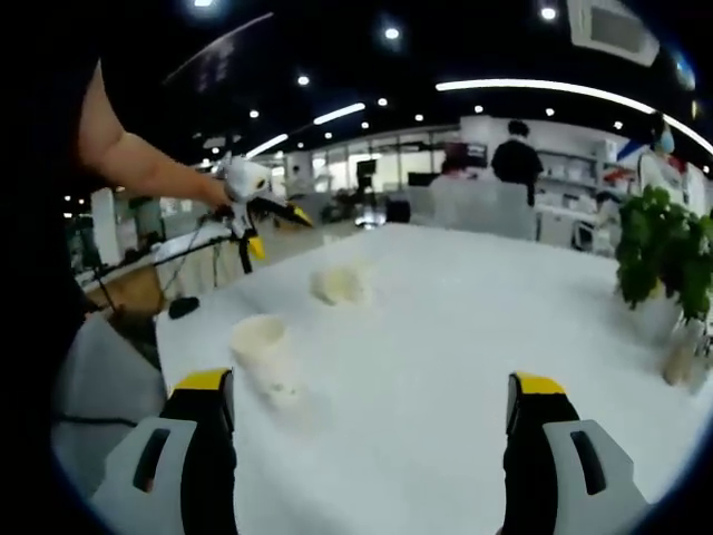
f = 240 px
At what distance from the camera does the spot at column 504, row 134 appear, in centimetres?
359.5 centimetres
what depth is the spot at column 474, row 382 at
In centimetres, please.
26.1 centimetres
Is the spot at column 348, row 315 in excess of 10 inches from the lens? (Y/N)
Y
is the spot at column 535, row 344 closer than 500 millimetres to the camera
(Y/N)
Y
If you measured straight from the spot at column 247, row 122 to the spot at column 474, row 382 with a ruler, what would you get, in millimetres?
5382 millimetres
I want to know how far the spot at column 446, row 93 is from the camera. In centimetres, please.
333.5 centimetres
